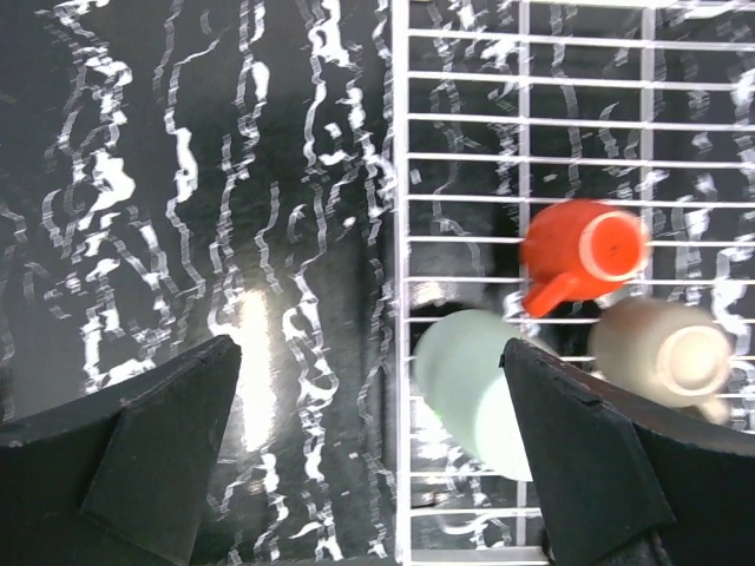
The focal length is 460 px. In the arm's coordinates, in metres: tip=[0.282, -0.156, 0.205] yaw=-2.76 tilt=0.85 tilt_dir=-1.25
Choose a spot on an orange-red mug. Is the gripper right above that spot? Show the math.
Orange-red mug: at (583, 247)
Spot straight below the gripper: (357, 308)
Offset right in the picture ≈ 0.119 m
Offset up in the picture ≈ 0.042 m
Picture right, in the arm's axes = (cos(yaw), sin(yaw)) = (cos(-2.76), sin(-2.76)) = (-0.928, -0.372)
Picture up, in the arm's axes = (-sin(yaw), cos(yaw)) = (0.372, -0.928)
Move = offset right * picture right + offset up * picture up = 0.119 * (-0.928, -0.372) + 0.042 * (0.372, -0.928) = (-0.095, -0.083) m
New position = tip + move = (0.282, -0.156) + (-0.095, -0.083) = (0.187, -0.239) m
Length of the move = sqrt((-0.095)^2 + (-0.083)^2) = 0.126 m
Lined up (within 0.02 m)? 0.126 >= 0.02, so no
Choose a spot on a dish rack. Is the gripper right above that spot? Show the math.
Dish rack: at (514, 513)
Spot straight below the gripper: (357, 308)
Offset right in the picture ≈ 0.123 m
Offset up in the picture ≈ -0.157 m
Picture right, in the arm's axes = (cos(yaw), sin(yaw)) = (cos(-2.76), sin(-2.76)) = (-0.928, -0.372)
Picture up, in the arm's axes = (-sin(yaw), cos(yaw)) = (0.372, -0.928)
Move = offset right * picture right + offset up * picture up = 0.123 * (-0.928, -0.372) + (-0.157) * (0.372, -0.928) = (-0.173, 0.100) m
New position = tip + move = (0.282, -0.156) + (-0.173, 0.100) = (0.109, -0.056) m
Length of the move = sqrt((-0.173)^2 + 0.100^2) = 0.200 m
Lined up (within 0.02 m)? 0.200 >= 0.02, so no
